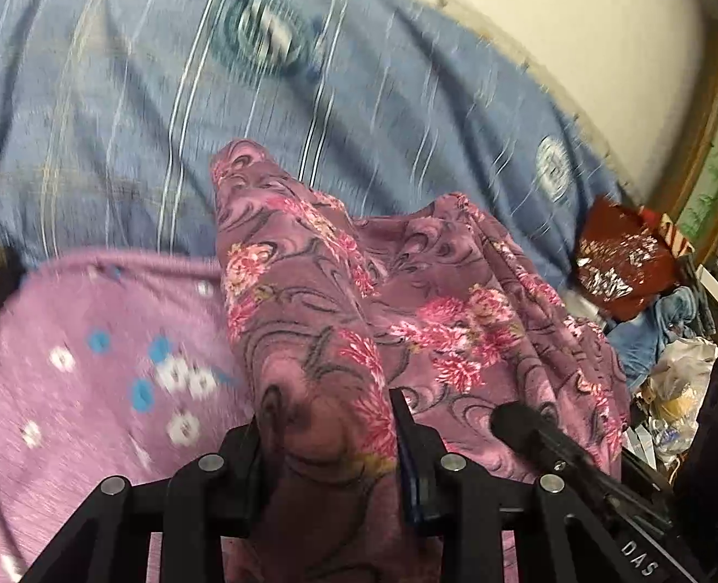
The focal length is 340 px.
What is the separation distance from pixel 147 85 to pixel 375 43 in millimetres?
269

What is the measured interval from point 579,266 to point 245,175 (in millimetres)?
732

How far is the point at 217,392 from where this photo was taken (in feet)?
0.760

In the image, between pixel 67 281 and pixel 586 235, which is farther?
pixel 586 235

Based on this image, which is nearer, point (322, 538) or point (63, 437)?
point (322, 538)

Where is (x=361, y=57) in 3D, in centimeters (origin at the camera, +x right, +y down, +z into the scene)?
(0.9, -28.2, 33.5)

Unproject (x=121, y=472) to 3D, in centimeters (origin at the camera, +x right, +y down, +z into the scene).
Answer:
(-15.0, 11.5, 15.3)

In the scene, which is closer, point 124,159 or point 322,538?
point 322,538

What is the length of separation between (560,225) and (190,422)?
697 mm

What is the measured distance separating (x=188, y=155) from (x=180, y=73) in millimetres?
95

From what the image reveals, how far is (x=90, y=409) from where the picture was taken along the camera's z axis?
0.174m

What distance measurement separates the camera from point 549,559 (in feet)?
0.138

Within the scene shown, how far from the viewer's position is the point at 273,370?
9.1 centimetres

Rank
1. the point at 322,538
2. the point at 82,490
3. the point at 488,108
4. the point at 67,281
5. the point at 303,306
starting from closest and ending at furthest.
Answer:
the point at 322,538 < the point at 303,306 < the point at 82,490 < the point at 67,281 < the point at 488,108

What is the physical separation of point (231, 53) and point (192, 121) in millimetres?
89

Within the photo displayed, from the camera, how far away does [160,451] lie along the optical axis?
177 millimetres

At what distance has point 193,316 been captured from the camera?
28.9cm

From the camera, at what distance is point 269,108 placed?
0.319 m

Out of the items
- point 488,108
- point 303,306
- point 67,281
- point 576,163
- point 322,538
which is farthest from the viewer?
point 576,163

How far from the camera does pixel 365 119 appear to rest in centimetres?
36.3

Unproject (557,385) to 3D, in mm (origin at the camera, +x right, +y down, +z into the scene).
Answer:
(111, 50, 159)

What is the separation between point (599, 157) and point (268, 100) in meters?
0.751

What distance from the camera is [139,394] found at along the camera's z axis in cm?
20.4
